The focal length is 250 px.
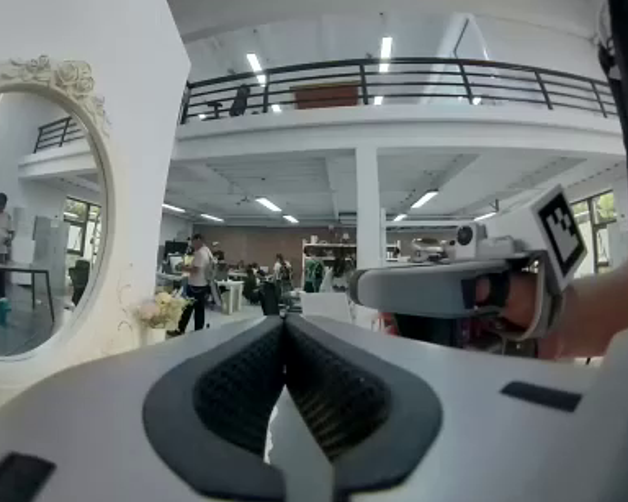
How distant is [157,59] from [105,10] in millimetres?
267

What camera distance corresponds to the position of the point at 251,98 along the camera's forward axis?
273.9 centimetres

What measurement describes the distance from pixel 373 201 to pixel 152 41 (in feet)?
6.93

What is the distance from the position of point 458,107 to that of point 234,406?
3.18m

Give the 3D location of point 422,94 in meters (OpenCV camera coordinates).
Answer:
(1.385, -1.846, 2.531)

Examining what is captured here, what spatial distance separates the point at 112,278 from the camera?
52.7 centimetres

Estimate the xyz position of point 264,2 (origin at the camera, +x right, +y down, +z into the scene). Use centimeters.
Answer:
(-62.3, -350.0, 237.2)

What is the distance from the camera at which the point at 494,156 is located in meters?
2.55

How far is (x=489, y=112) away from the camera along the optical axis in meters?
2.24

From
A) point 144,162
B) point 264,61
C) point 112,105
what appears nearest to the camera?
point 112,105

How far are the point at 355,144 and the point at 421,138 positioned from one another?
2.364ft

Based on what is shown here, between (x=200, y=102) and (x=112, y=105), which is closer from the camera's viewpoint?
(x=112, y=105)

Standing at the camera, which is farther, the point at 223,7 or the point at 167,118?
the point at 223,7

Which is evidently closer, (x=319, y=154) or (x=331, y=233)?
(x=319, y=154)

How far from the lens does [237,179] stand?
11.826 feet

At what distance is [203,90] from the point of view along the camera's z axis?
286.0 centimetres

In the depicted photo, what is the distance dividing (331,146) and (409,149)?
0.86 m

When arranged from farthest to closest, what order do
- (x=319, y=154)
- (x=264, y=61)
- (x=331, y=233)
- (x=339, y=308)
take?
1. (x=331, y=233)
2. (x=264, y=61)
3. (x=319, y=154)
4. (x=339, y=308)

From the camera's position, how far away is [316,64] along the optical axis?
2.64 meters

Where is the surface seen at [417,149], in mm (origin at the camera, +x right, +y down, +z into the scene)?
(1151, -1058, 2450)

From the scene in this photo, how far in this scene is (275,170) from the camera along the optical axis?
10.646ft

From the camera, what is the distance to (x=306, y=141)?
2502 mm

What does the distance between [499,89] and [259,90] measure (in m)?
3.28
